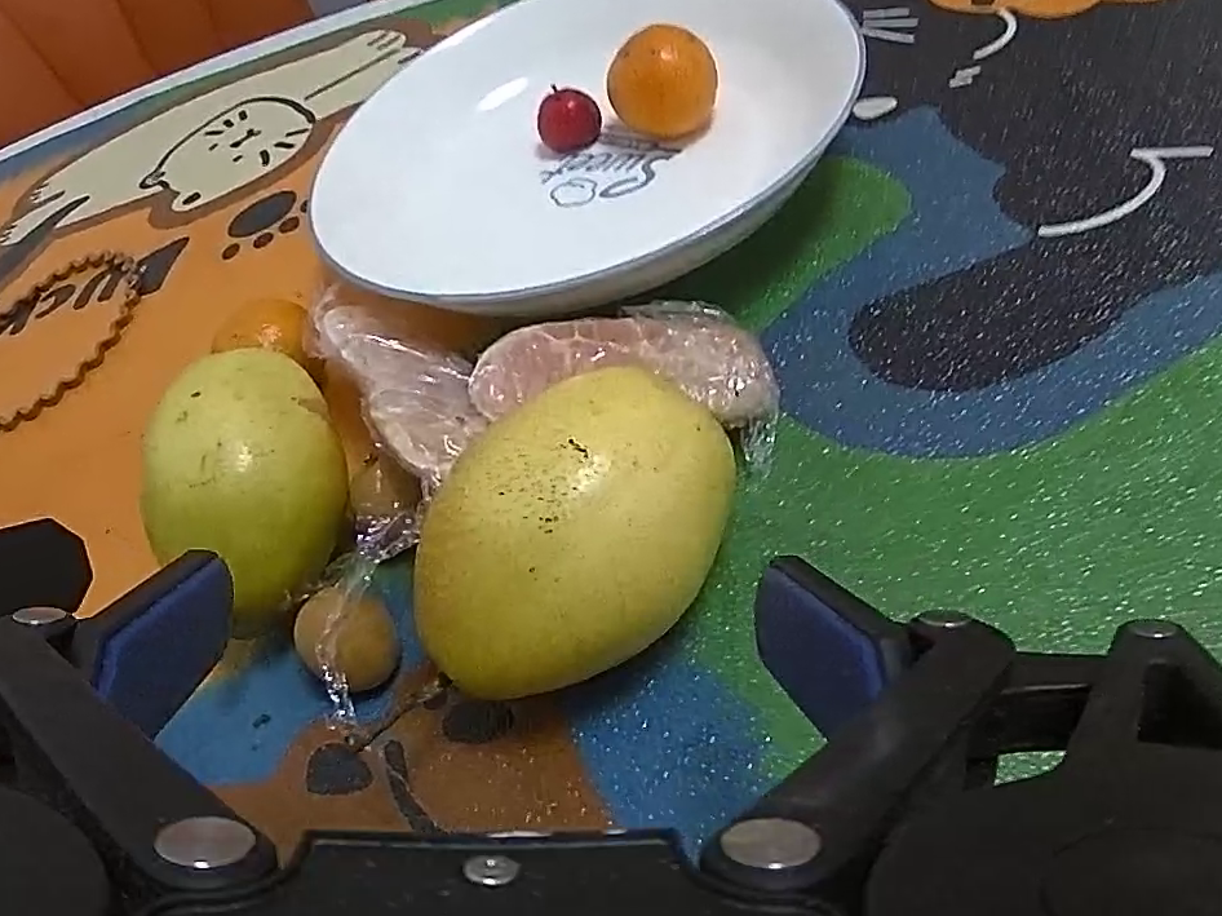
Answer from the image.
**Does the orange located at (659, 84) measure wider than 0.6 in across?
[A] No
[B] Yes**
B

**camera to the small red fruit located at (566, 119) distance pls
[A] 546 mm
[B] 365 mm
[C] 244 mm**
B

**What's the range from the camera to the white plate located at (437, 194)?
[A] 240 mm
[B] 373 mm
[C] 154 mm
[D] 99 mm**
B

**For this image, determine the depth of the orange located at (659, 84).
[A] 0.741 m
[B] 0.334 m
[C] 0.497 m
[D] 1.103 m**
B

